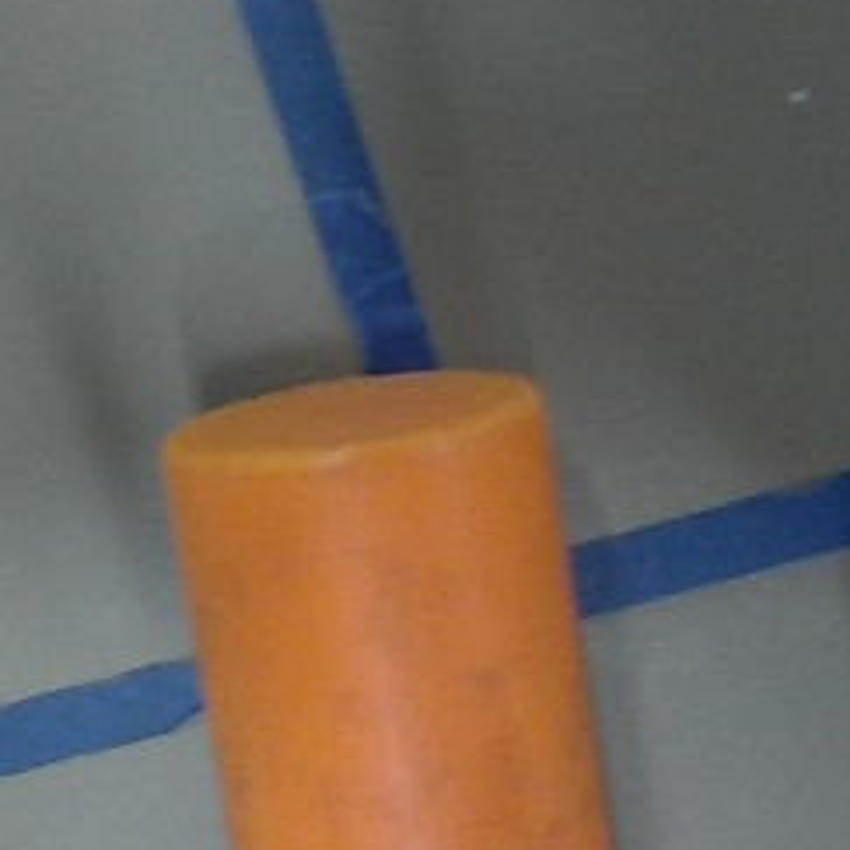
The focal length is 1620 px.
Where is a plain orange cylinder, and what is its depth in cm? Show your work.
Location: (369, 522)
Edges: (225, 792), (591, 731)
Size in the image = √((591 − 225)² + (792 − 731)²) = 371 px
Real size ≈ 4.3 cm
Depth = focal length × real size / size in the image = 1620 × 4.3 / 371 = 18.8 cm
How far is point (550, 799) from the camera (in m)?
0.184
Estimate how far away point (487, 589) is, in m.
0.180
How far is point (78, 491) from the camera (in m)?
0.223
